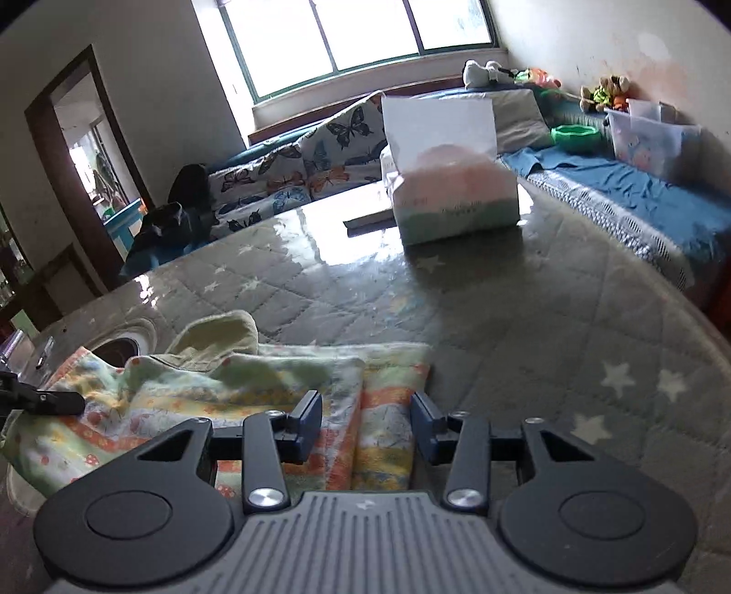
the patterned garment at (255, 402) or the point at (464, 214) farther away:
The point at (464, 214)
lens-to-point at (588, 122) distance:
50.3 in
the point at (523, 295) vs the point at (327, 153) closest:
The point at (523, 295)
